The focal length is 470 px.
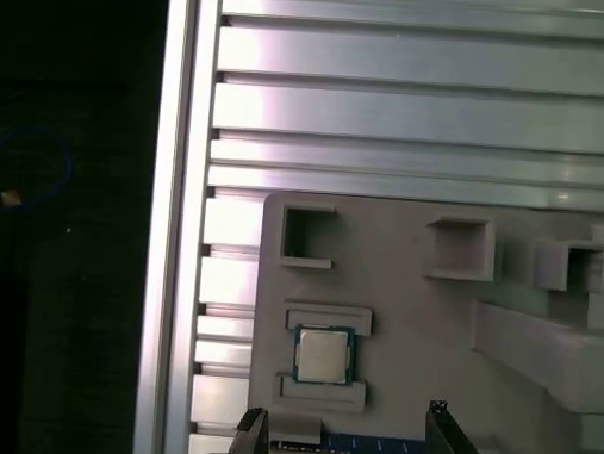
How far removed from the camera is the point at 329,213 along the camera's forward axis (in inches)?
11.62

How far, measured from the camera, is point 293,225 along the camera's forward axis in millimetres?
299

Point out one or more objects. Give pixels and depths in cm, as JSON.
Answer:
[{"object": "cpu", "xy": [323, 354], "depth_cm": 29.3}]

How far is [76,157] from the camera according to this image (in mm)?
1232

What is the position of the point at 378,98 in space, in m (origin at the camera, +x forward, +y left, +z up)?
(0.322, -0.052, 0.088)

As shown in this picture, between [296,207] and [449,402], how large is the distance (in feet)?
0.532

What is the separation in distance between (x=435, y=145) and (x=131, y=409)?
1.119 meters

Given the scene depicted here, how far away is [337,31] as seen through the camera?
0.327m

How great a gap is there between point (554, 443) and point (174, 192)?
0.995 feet

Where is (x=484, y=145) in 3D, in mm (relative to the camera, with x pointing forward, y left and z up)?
(316, -124, 55)

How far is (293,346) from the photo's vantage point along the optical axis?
0.308 m

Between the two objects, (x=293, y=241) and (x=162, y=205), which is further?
(x=162, y=205)

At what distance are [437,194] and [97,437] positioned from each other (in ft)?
3.882

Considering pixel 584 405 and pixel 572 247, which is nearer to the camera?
pixel 584 405

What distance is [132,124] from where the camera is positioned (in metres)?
1.229

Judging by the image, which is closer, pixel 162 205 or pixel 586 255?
pixel 586 255

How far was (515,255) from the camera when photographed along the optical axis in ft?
0.997

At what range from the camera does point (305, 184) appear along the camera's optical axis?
1.055 feet
